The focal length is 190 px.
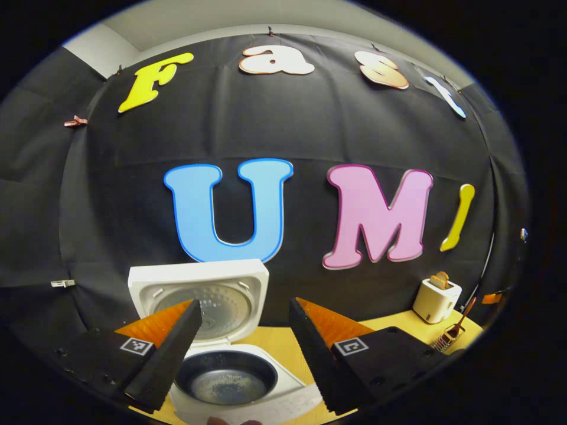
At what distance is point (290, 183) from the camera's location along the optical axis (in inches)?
17.38

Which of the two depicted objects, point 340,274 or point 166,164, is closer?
point 166,164

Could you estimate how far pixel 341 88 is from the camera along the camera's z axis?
16.55 inches

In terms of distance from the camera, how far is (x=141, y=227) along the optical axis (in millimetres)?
439

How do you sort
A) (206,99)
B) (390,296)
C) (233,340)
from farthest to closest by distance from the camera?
(390,296) > (206,99) > (233,340)

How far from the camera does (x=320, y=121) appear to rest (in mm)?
429

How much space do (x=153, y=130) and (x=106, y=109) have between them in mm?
338

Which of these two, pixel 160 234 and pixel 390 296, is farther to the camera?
pixel 390 296

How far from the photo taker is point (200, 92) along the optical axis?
1.325 feet

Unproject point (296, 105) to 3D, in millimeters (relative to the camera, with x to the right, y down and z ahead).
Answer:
(50, -316, 424)

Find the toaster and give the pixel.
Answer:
(436, 298)

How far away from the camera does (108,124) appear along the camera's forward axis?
0.38m

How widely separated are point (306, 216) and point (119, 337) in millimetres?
437

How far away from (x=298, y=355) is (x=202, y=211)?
0.59 m

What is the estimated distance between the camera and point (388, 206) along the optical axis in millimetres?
449

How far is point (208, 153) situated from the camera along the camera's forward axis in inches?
16.77

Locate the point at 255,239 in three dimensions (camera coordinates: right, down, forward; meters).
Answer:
(-0.068, 0.077, 0.457)

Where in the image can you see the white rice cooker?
[247, 402]

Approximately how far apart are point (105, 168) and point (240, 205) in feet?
1.64
